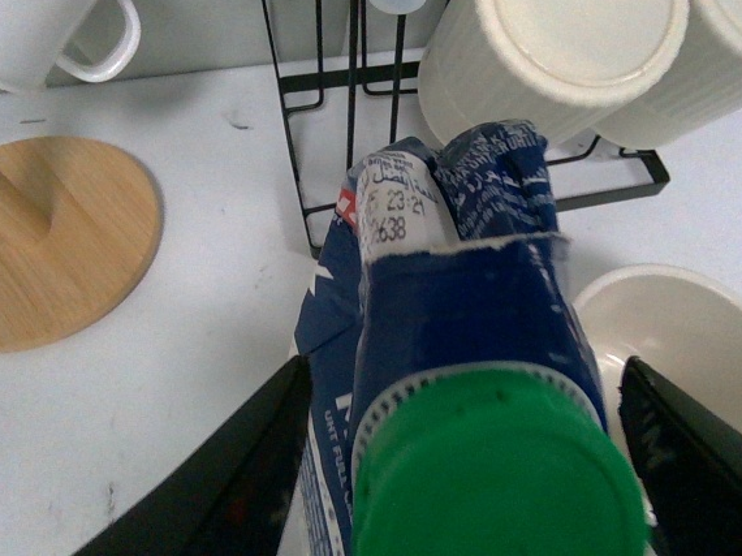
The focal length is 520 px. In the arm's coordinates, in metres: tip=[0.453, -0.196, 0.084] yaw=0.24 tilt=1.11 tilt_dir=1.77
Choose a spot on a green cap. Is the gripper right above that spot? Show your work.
Green cap: at (500, 470)
Where the gripper would land: (454, 361)
Offset right in the picture: about -0.004 m
Offset up in the picture: about -0.028 m
Picture right, in the arm's axes = (cos(yaw), sin(yaw)) = (cos(0.24), sin(0.24)) = (0.971, 0.238)
Picture up, in the arm's axes = (-sin(yaw), cos(yaw)) = (-0.238, 0.971)
Move = offset right * picture right + offset up * picture up = -0.004 * (0.971, 0.238) + (-0.028) * (-0.238, 0.971) = (0.003, -0.028) m
Goal = tip + move = (0.453, -0.196) + (0.003, -0.028) = (0.456, -0.224) m
Distance to move = sqrt(0.003^2 + (-0.028)^2) = 0.028 m
Lined up (within 0.02 m)? 0.028 >= 0.02, so no
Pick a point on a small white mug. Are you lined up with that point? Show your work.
Small white mug: at (51, 3)
Where the gripper would land: (454, 361)
Offset right in the picture: about -0.136 m
Offset up in the picture: about 0.135 m
Picture right, in the arm's axes = (cos(yaw), sin(yaw)) = (cos(0.24), sin(0.24)) = (0.971, 0.238)
Picture up, in the arm's axes = (-sin(yaw), cos(yaw)) = (-0.238, 0.971)
Move = offset right * picture right + offset up * picture up = -0.136 * (0.971, 0.238) + 0.135 * (-0.238, 0.971) = (-0.164, 0.099) m
Goal = tip + move = (0.453, -0.196) + (-0.164, 0.099) = (0.289, -0.097) m
Distance to move = sqrt((-0.164)^2 + 0.099^2) = 0.192 m
Lined up (within 0.02 m)? 0.192 >= 0.02, so no
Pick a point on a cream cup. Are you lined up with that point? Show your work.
Cream cup: at (695, 348)
Where the gripper would land: (454, 361)
Offset right in the picture: about 0.129 m
Offset up in the picture: about 0.053 m
Picture right, in the arm's axes = (cos(yaw), sin(yaw)) = (cos(0.24), sin(0.24)) = (0.971, 0.238)
Picture up, in the arm's axes = (-sin(yaw), cos(yaw)) = (-0.238, 0.971)
Move = offset right * picture right + offset up * picture up = 0.129 * (0.971, 0.238) + 0.053 * (-0.238, 0.971) = (0.113, 0.082) m
Goal = tip + move = (0.453, -0.196) + (0.113, 0.082) = (0.566, -0.114) m
Distance to move = sqrt(0.113^2 + 0.082^2) = 0.140 m
Lined up (within 0.02 m)? 0.140 >= 0.02, so no
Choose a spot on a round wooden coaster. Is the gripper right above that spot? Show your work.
Round wooden coaster: at (57, 237)
Where the gripper would land: (454, 361)
Offset right in the picture: about -0.177 m
Offset up in the picture: about 0.112 m
Picture right, in the arm's axes = (cos(yaw), sin(yaw)) = (cos(0.24), sin(0.24)) = (0.971, 0.238)
Picture up, in the arm's axes = (-sin(yaw), cos(yaw)) = (-0.238, 0.971)
Move = offset right * picture right + offset up * picture up = -0.177 * (0.971, 0.238) + 0.112 * (-0.238, 0.971) = (-0.199, 0.067) m
Goal = tip + move = (0.453, -0.196) + (-0.199, 0.067) = (0.254, -0.129) m
Distance to move = sqrt((-0.199)^2 + 0.067^2) = 0.210 m
Lined up (within 0.02 m)? 0.210 >= 0.02, so no
